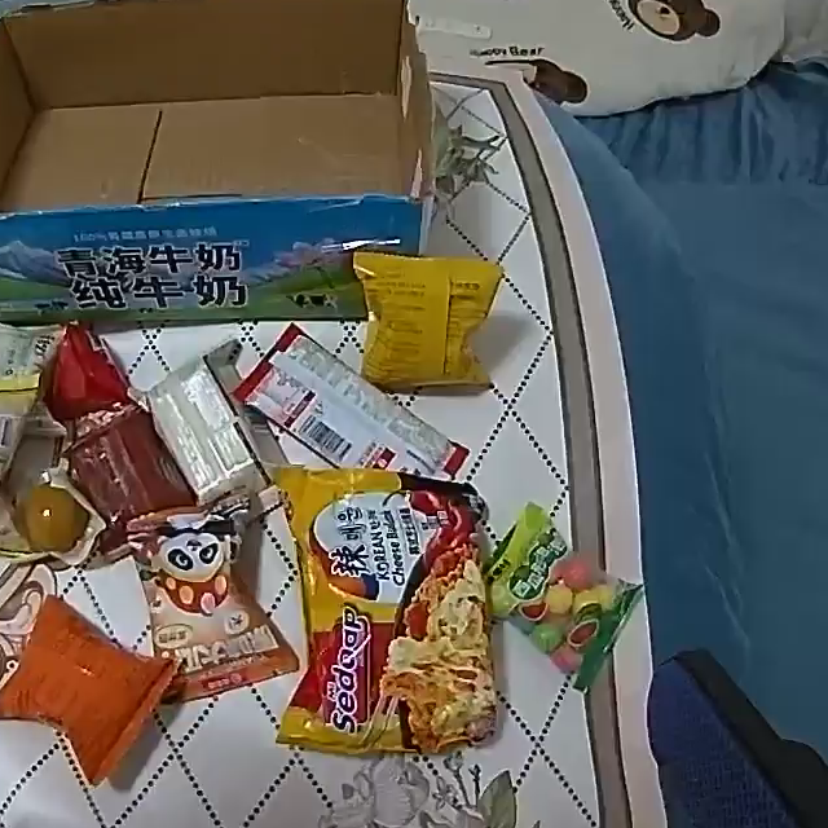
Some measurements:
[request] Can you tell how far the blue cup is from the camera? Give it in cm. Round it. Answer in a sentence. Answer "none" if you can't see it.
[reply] none
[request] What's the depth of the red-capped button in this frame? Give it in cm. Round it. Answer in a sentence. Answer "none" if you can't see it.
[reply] none
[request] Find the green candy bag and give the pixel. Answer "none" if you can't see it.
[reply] 563,597
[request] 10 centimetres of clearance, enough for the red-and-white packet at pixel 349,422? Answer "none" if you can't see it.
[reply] yes
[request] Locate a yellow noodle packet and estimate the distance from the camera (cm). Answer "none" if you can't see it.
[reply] 401,622, 43 centimetres
